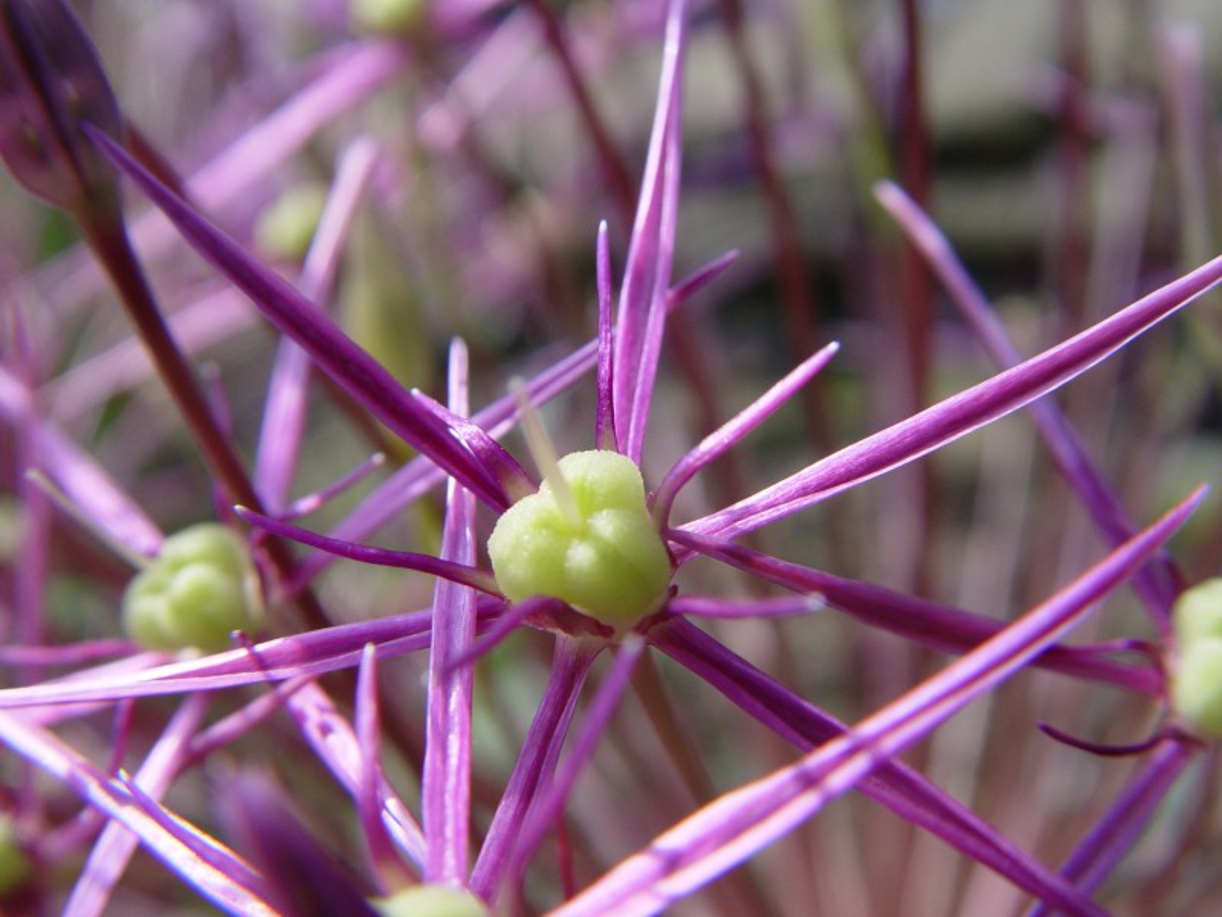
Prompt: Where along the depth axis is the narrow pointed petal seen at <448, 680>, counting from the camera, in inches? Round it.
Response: 2in

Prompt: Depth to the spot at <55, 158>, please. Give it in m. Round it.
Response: 0.06m

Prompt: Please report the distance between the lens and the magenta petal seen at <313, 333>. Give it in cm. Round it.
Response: 5cm

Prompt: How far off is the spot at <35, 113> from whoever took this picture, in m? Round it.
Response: 0.06m

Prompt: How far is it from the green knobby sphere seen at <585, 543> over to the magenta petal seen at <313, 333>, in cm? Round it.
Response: 1cm

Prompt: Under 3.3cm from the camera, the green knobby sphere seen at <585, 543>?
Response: Nope

